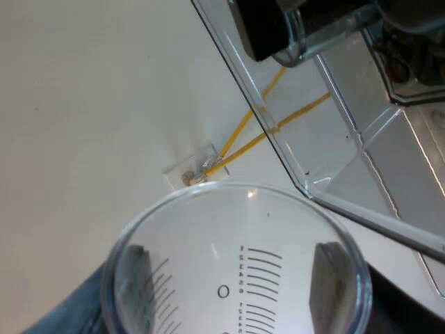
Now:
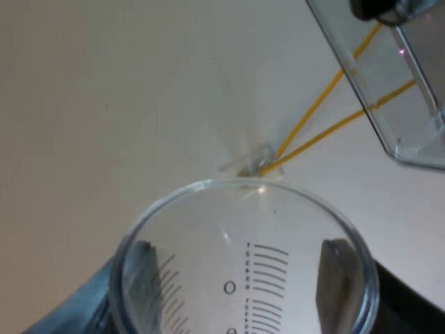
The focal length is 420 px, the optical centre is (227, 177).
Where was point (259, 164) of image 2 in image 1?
[203, 165]
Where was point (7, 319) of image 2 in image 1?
out of view
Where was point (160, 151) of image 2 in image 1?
[98, 154]
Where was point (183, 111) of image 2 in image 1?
[122, 112]
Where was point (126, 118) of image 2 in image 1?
[60, 120]
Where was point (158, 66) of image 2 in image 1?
[92, 65]
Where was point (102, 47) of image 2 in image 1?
[30, 45]
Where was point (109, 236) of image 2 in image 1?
[45, 245]
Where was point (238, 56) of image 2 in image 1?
[178, 54]
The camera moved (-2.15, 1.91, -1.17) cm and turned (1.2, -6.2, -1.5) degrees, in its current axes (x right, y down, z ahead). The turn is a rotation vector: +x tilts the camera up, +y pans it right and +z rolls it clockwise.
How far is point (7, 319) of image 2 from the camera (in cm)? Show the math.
Same point in image 1: out of view, so can't triangulate
Depth by eye ≈ 82.3 cm
